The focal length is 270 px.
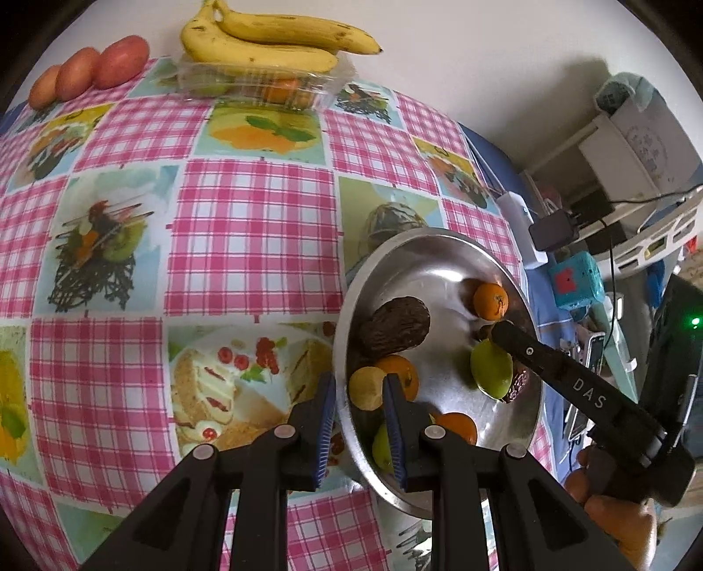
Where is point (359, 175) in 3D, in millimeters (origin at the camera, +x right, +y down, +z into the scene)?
(3, -122, 224)

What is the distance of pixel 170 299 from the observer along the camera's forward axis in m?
0.140

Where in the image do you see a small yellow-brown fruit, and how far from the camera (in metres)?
[366,388], 0.141 metres

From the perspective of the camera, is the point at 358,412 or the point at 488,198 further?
the point at 488,198

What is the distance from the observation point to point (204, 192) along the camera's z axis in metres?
0.161

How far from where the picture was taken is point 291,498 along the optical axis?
137mm

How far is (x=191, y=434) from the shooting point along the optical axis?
12.5 centimetres

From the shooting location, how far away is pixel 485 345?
211 mm

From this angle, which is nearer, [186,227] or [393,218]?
[186,227]

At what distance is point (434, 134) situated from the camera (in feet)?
1.091

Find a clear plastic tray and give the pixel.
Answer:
(264, 86)

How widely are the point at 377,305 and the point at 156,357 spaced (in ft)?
0.504

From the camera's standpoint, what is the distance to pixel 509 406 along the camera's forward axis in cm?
23.6

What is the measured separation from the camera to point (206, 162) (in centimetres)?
16.5

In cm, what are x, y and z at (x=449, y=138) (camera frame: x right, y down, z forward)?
(14.8, -27.1, 34.7)

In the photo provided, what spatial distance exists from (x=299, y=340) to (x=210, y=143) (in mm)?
180

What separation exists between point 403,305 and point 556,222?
11.02 inches

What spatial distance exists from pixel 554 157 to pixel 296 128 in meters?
0.576
